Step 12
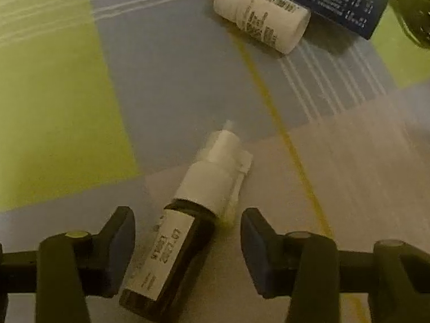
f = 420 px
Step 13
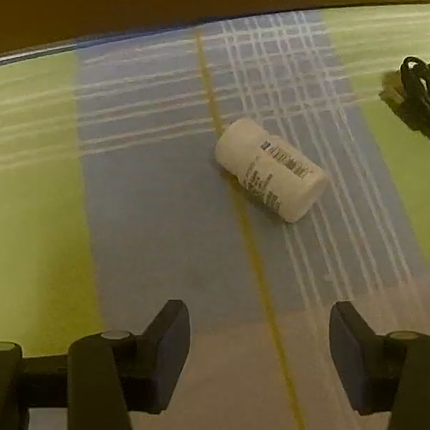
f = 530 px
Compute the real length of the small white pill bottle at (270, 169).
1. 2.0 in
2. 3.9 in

1. 2.0 in

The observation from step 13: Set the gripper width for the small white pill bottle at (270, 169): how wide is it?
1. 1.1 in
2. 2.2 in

1. 1.1 in

